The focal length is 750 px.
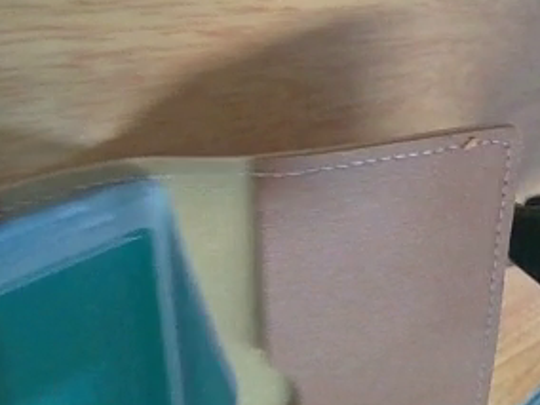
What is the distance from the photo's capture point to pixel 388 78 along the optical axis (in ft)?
0.594

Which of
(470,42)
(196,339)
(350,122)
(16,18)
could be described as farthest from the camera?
(470,42)

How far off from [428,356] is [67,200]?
85 millimetres

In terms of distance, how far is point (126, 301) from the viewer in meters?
0.125

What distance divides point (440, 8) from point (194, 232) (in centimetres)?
9.9

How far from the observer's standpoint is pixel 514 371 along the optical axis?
287mm

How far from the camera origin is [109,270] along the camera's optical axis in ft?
0.397

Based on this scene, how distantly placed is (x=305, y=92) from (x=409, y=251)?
41 millimetres

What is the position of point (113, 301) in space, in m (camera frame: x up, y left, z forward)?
(-0.016, 0.024, 0.123)

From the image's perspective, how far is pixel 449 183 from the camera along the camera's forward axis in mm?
144

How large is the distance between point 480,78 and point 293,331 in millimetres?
108

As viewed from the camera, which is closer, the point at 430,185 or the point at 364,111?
the point at 430,185

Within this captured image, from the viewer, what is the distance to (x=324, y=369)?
15.0 centimetres

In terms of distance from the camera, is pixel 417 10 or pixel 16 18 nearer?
pixel 16 18

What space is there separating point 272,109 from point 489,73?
0.299ft

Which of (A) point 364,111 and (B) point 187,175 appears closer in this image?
(B) point 187,175

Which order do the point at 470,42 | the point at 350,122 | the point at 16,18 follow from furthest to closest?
the point at 470,42 → the point at 350,122 → the point at 16,18

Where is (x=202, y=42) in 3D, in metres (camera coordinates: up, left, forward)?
(0.029, 0.012, 0.138)

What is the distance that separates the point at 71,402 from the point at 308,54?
83mm

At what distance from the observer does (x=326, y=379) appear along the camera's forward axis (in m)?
0.151

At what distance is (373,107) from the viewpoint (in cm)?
17.9

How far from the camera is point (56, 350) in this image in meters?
0.117

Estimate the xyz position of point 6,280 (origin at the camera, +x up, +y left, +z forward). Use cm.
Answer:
(-1.1, 3.6, 10.9)
